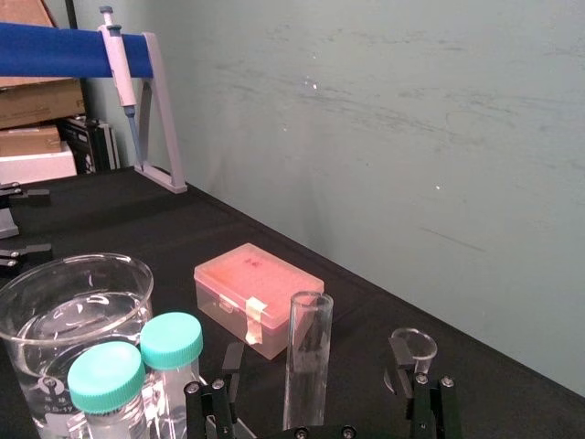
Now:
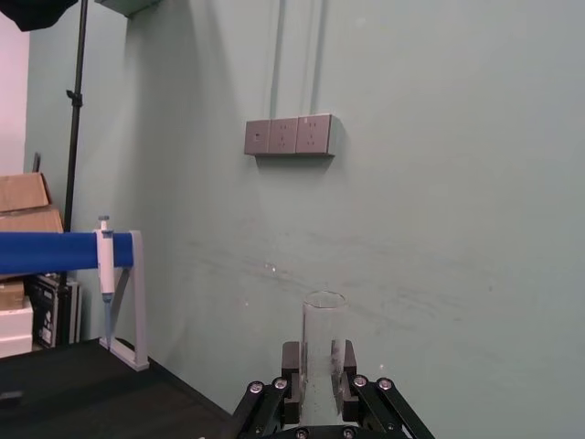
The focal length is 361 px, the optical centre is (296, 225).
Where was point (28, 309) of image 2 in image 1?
[68, 152]
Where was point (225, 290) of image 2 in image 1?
[260, 117]
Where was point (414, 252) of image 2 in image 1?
[500, 43]
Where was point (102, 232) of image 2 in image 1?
[108, 29]
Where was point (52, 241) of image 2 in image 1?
[50, 38]
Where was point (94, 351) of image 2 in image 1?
[130, 176]
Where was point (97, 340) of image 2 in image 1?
[132, 167]
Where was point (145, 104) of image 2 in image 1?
out of view
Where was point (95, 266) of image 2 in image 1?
[109, 75]
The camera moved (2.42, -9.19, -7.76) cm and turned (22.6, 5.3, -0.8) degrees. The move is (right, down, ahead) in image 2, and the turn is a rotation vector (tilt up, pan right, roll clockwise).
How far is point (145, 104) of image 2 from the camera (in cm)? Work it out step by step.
Same point in image 1: out of view, so can't triangulate
Depth ≈ 132.9 cm
